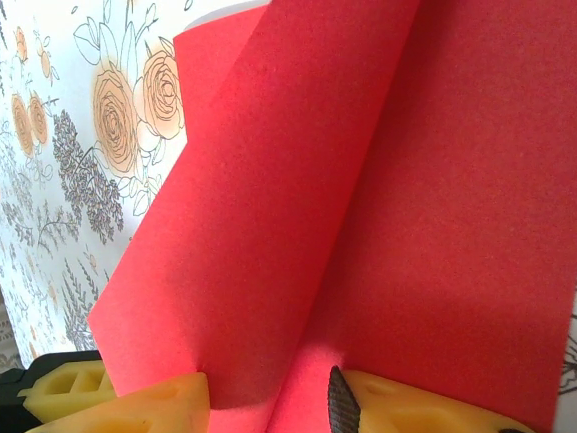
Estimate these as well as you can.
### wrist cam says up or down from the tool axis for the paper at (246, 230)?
Move up in the image.

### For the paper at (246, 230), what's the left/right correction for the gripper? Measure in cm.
That's 0.5 cm left.

